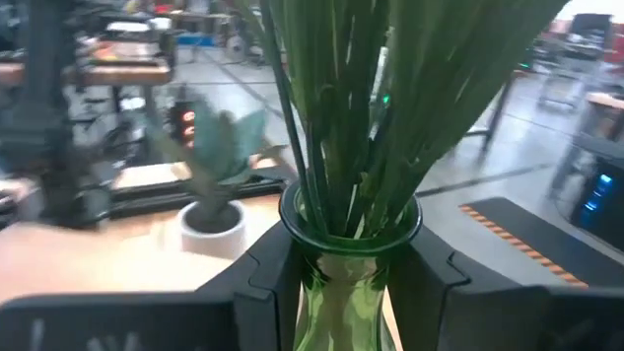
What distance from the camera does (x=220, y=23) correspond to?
4.65 m

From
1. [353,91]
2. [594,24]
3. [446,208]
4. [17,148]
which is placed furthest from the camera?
[594,24]

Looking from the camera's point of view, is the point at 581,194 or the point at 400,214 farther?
the point at 581,194

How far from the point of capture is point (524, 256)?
1.88 metres

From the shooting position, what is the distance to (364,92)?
0.235ft

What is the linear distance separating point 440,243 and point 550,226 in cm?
269.1

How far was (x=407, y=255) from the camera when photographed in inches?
3.12

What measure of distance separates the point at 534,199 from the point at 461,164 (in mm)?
671

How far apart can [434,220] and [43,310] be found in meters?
2.30

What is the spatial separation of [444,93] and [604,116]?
3119 millimetres

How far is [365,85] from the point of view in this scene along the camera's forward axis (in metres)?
0.07

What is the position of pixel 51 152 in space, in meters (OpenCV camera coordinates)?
(-0.365, -0.033, 0.445)

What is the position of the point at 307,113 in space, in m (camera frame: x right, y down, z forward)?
(-0.001, -0.014, 0.075)

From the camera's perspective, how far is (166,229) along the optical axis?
521 millimetres

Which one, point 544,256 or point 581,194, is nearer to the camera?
point 544,256

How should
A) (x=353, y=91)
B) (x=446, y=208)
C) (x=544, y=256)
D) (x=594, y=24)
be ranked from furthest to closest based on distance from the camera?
(x=594, y=24), (x=446, y=208), (x=544, y=256), (x=353, y=91)

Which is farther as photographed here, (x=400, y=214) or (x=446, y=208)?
(x=446, y=208)

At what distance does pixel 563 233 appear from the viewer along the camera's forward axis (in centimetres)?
213.8

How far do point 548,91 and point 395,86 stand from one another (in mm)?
5321

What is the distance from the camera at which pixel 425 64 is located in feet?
0.22

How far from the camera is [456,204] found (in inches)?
92.44

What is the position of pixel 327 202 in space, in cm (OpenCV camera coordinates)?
(0.4, 0.7, 8.3)

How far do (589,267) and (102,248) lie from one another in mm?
2424
